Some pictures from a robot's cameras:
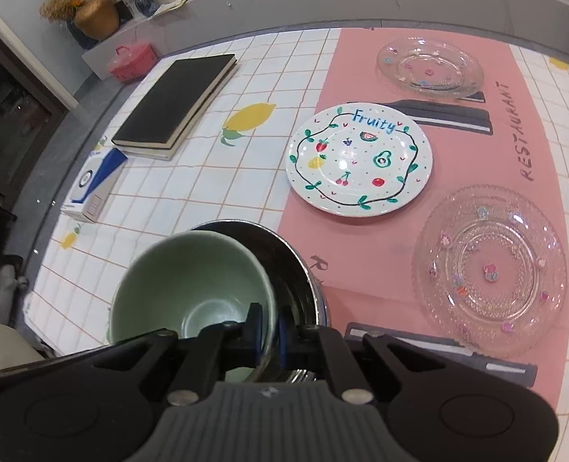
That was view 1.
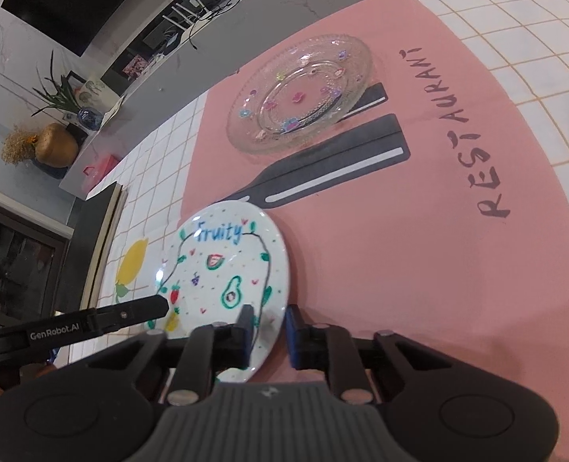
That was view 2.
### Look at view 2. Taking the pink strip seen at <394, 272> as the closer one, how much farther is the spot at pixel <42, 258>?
Something like 187.3 centimetres.

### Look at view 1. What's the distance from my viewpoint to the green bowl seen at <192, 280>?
About 16.6 centimetres.

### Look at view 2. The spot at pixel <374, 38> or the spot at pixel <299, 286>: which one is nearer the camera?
I'd say the spot at pixel <299, 286>.

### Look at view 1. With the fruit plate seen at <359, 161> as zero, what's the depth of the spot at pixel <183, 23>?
The spot at pixel <183, 23> is farther by 101.5 centimetres.

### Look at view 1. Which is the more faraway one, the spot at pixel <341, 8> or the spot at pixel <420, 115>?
The spot at pixel <341, 8>, by depth.

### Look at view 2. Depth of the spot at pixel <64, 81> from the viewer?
Depth: 123.6 centimetres.

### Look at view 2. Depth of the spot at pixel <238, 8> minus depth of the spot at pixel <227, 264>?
Roughly 78.0 centimetres farther from the camera.

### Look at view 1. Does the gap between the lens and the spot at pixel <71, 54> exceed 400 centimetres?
No

